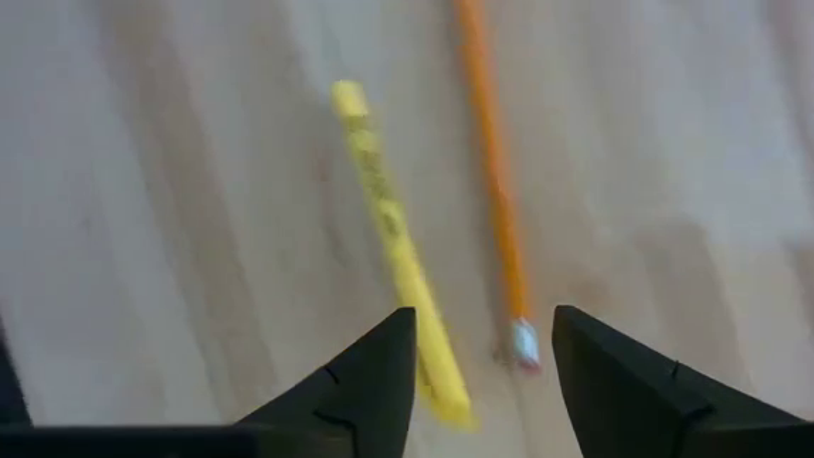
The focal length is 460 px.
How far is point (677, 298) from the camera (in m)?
0.179
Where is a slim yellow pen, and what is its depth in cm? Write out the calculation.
Position in the image: (440, 380)
Edge pixels: (336, 82), (455, 425)
Size in the image = sqrt((455 - 336)^2 + (425 - 82)^2) = 363 px
True size ≈ 13.5 cm
Depth = focal length * true size / size in the image = 460 * 13.5 / 363 = 17.1 cm
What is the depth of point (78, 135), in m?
0.174
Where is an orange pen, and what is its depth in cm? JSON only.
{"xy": [477, 56], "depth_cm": 17.3}
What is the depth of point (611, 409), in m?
0.078
